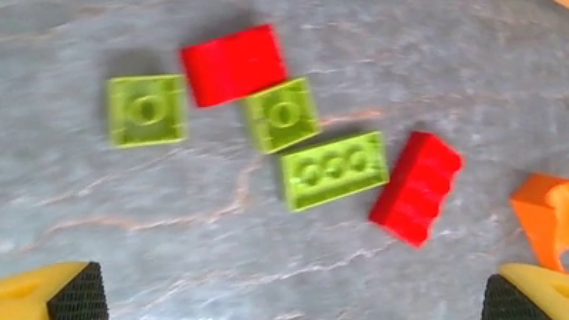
### For the longest reach from an image edge to the lime square brick at x=146, y=102, should the arm enter from the right or left edge?
right

### If this photo were flipped horizontally, left to right, would the lime square brick at x=146, y=102 be on the right or left side of the lime rectangular brick at x=345, y=166?
right

### If fog creeps into the image from the top edge, which of the lime square brick at x=146, y=102 or the lime rectangular brick at x=345, y=166 is swallowed first?
the lime square brick

